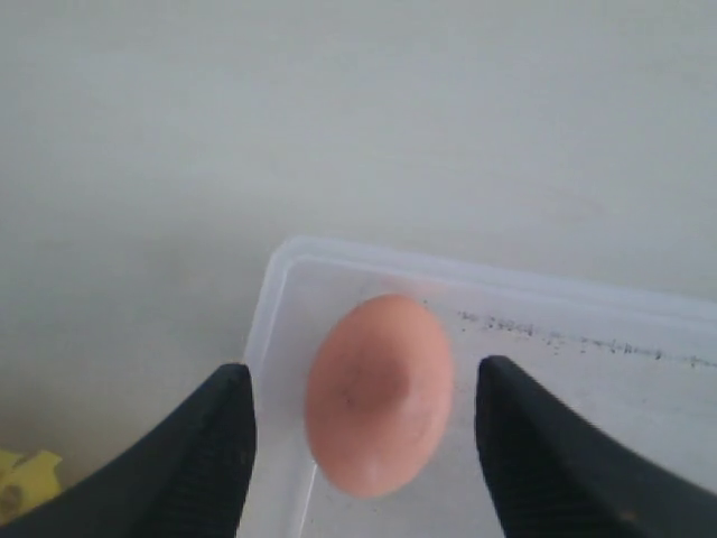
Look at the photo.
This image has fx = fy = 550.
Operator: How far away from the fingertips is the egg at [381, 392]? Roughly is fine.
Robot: Approximately 3 cm.
